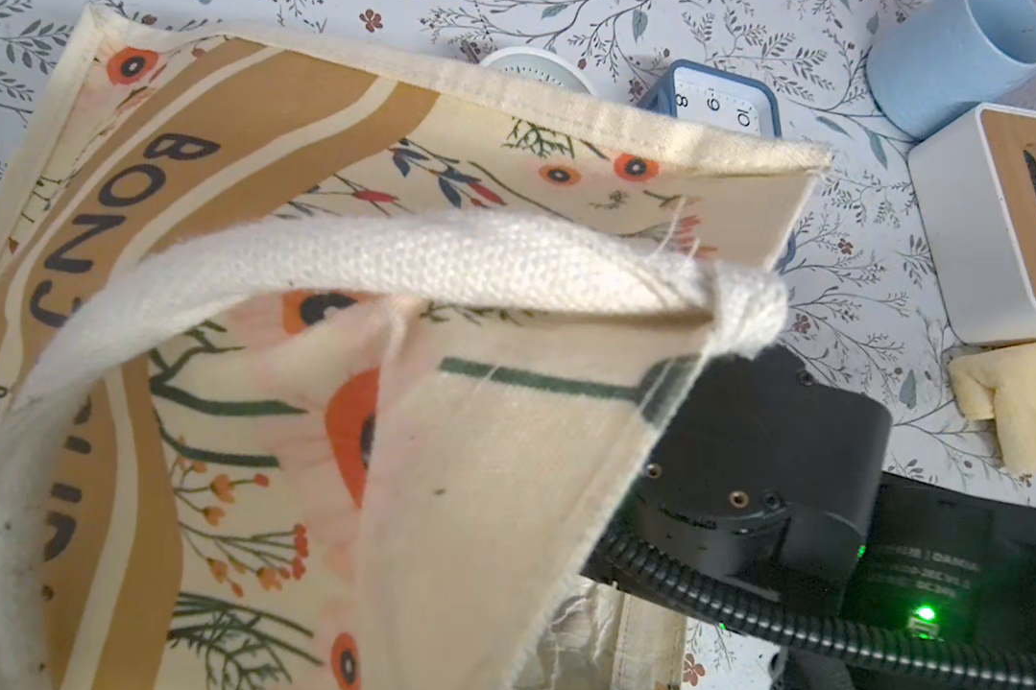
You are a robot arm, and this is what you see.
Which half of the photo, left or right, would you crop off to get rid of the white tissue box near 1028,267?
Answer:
Right
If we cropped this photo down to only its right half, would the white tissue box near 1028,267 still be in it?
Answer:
Yes
